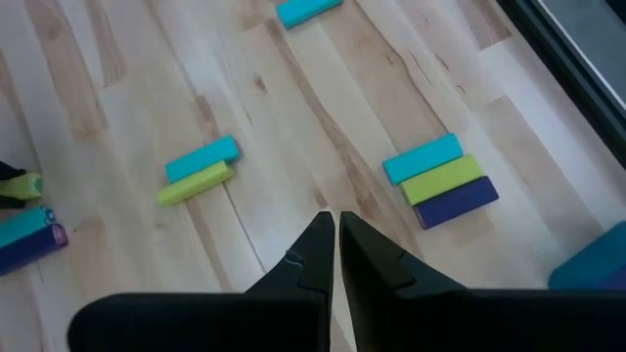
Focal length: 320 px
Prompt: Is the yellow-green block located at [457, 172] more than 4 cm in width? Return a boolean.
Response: False

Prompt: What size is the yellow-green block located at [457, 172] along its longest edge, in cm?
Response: Approximately 7.6 cm

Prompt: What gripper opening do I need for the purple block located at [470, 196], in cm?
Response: Approximately 2.4 cm

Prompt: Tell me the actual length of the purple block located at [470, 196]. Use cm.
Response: Approximately 7.6 cm

